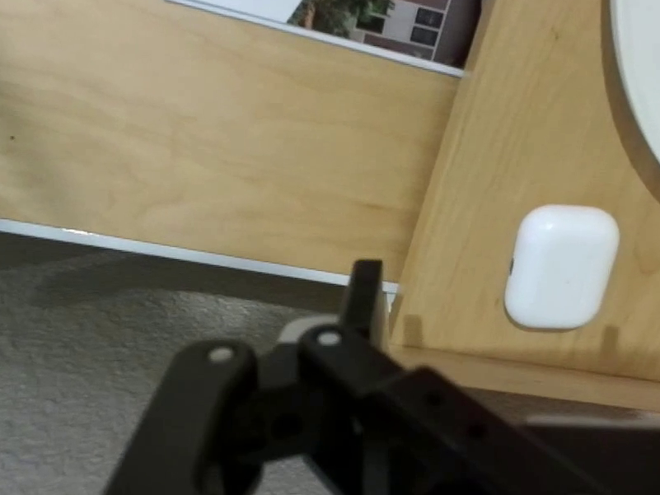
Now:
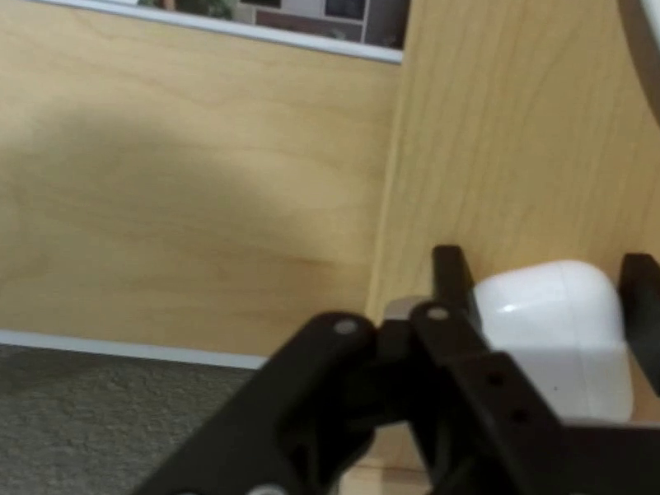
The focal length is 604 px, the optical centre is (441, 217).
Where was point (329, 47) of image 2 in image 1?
[410, 62]
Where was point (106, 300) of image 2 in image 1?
[223, 223]
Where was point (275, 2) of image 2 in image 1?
[378, 30]
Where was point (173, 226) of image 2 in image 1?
[281, 174]
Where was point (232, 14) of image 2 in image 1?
[349, 34]
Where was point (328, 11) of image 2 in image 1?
[412, 38]
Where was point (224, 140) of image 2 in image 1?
[327, 117]
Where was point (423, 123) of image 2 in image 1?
[477, 121]
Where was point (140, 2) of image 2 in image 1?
[288, 21]
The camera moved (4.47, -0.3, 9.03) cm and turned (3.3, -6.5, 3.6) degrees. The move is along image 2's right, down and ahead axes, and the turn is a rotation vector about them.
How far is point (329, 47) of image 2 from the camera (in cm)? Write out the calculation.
Match in image 1: (410, 62)
Lens distortion: small
Without the rotation = (410, 62) rotated by (-3.3, 6.5, -3.6) degrees = (470, 99)
Disparity in x = 470 - 329 = 141 px
Pixels from centre = 470 - 441 = 29 px
Depth = (focal length * move right - pixels from centre * move ahead) / disparity = (604 * 4.47 - 29 * 9.03) / 141 = (2699.88 - 261.87) / 141 = 2438.01 / 141 = 17.3 cm
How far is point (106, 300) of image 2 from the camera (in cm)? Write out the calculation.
Match in image 1: (223, 223)
Lens distortion: small
Without the rotation = (223, 223) rotated by (-3.3, 6.5, -3.6) degrees = (299, 268)
Disparity in x = 299 - 106 = 193 px
Pixels from centre = 299 - 441 = -142 px
Depth = (focal length * move right - pixels from centre * move ahead) / disparity = (604 * 4.47 - (-142) * 9.03) / 193 = (2699.88 - (-1282.26)) / 193 = 3982.14 / 193 = 20.6 cm
